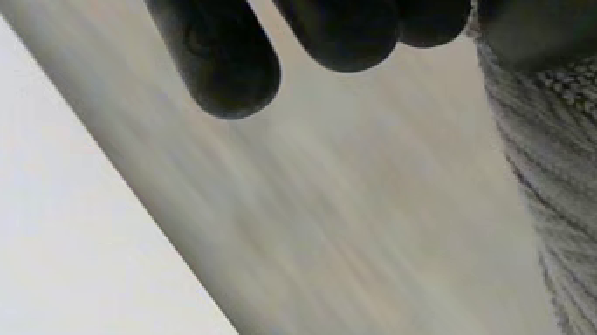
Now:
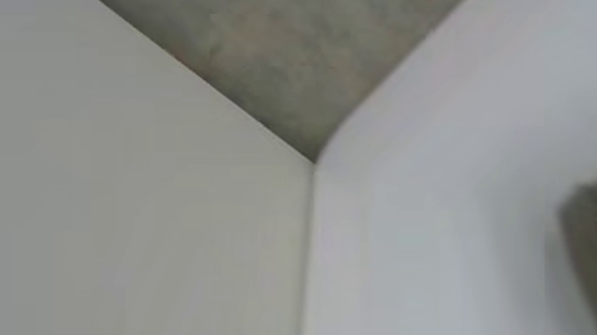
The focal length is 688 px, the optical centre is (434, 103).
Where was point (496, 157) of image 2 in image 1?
out of view
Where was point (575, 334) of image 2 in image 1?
out of view
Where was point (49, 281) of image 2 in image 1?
out of view
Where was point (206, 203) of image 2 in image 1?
out of view
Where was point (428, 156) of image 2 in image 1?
out of view
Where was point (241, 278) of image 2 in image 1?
out of view
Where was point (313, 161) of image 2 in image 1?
out of view
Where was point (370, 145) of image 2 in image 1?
out of view
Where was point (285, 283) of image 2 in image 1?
out of view
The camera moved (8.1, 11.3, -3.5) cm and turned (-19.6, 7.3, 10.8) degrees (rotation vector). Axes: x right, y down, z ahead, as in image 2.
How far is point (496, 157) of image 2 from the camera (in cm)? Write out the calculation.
Match in image 1: out of view, so can't triangulate
Depth: about 39.3 cm
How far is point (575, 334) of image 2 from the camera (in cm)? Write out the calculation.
Match in image 1: out of view, so can't triangulate
Depth: about 26.0 cm
